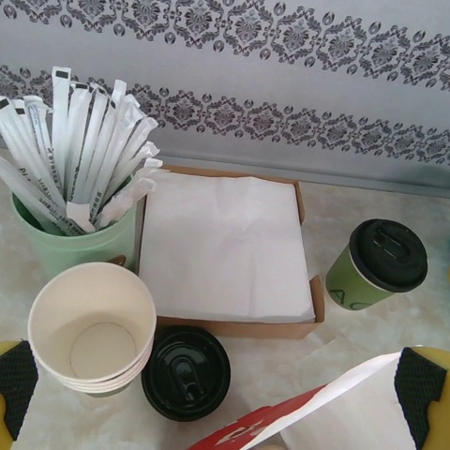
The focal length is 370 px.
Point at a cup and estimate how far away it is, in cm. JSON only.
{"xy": [379, 265], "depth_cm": 38.4}
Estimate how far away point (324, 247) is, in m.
0.534
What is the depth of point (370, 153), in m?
0.612
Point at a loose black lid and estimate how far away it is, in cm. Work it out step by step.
Location: (187, 372)
Endpoints: (171, 419), (203, 330)
Apparent size = √((203 − 171)² + (419 − 330)²) = 95 px
Physical size ≈ 9.0 cm
Distance from the camera = focal length × physical size ÷ apparent size = 370 × 9.0 ÷ 95 = 35.1 cm
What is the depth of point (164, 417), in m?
0.375
